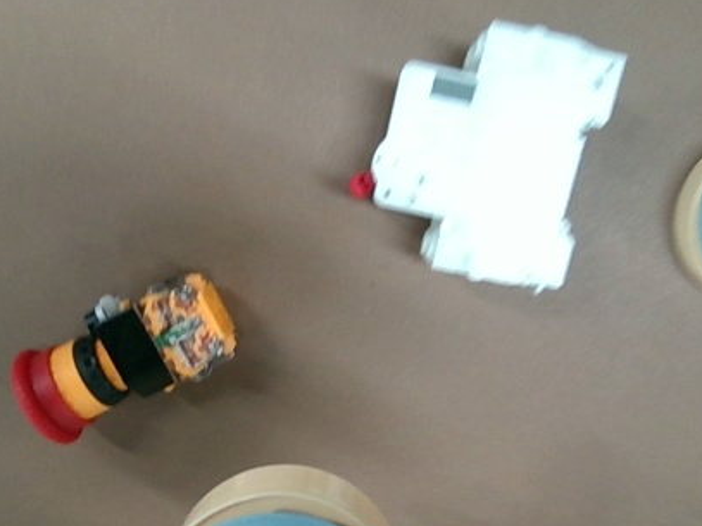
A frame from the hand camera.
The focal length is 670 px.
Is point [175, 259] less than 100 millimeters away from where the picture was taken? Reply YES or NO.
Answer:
NO.
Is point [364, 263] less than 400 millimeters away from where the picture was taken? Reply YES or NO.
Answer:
YES.
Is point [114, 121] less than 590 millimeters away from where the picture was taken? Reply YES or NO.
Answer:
YES.
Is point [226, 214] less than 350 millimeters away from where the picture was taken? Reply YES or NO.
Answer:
YES.
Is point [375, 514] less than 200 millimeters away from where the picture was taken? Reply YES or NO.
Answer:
YES.
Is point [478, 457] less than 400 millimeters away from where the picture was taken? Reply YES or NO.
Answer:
YES.
